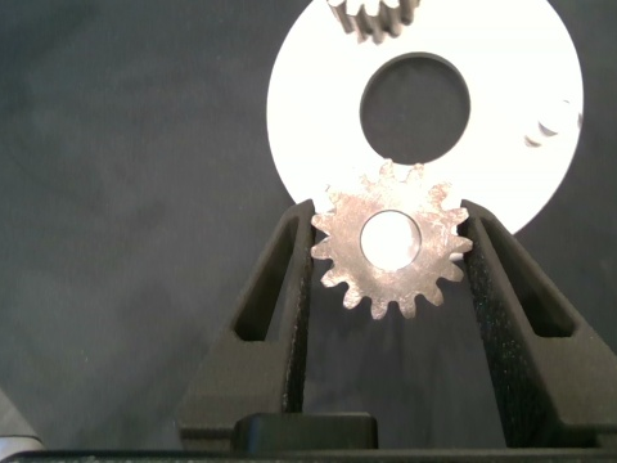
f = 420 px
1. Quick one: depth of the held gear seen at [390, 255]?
4.2 inches or so.
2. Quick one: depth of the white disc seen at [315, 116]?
7.6 inches or so.
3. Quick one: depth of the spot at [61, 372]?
9.9 inches or so.
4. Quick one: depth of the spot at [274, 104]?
7.8 inches or so.
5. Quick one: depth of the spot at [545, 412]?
2.5 inches or so.
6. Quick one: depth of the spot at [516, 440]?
3.0 inches or so.
